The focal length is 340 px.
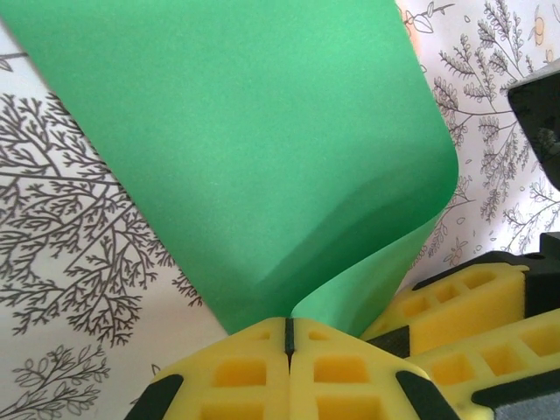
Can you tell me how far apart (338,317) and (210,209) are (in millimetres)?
53

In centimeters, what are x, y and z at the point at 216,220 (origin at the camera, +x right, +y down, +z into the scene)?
(-1.8, 0.3, 9.2)

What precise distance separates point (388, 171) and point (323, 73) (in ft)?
0.135

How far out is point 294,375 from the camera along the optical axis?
6.3cm

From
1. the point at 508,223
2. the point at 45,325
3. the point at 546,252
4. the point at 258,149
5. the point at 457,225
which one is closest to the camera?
the point at 45,325

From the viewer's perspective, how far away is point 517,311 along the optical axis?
11.0 cm

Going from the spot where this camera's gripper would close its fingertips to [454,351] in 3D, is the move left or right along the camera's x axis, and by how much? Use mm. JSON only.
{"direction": "right", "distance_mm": 45}

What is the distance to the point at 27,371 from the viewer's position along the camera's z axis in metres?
0.073

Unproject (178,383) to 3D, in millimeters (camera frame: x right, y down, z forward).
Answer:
(-19, 31, 61)

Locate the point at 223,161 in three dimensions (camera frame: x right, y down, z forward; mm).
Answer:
(-16, -13, 91)

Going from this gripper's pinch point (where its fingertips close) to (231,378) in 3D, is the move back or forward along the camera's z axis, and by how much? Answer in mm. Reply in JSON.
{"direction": "back", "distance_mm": 21}

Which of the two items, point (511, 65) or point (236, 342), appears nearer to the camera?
point (236, 342)

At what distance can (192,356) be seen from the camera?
7.0cm

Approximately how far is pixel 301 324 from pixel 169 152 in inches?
2.11

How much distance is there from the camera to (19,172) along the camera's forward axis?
6.8 cm

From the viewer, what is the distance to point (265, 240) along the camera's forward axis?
10.0cm

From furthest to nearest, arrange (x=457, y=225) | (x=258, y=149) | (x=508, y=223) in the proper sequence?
(x=508, y=223) > (x=457, y=225) > (x=258, y=149)

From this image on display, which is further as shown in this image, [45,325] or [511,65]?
[511,65]

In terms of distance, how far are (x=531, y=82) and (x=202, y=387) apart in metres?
0.123

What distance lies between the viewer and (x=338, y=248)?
113 millimetres

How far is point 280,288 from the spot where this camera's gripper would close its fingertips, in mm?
15

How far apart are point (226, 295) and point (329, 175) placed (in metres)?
0.049

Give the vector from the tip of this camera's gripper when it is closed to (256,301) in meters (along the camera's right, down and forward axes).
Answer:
(-0.010, -0.008, 0.007)

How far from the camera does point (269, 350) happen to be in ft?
0.237

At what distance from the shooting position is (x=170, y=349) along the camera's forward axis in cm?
8.9

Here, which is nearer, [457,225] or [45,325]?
[45,325]

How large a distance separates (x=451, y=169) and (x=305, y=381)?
0.107 metres
